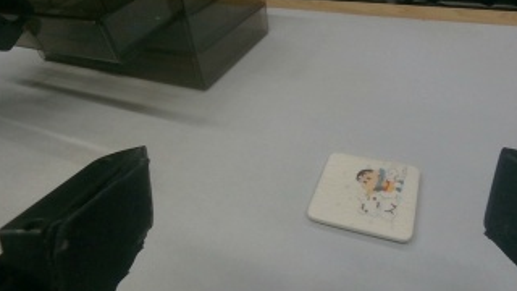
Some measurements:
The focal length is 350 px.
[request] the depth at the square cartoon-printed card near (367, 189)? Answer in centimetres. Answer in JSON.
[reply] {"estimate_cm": 21.1}
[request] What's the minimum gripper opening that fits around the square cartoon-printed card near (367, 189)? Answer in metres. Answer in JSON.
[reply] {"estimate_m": 0.057}
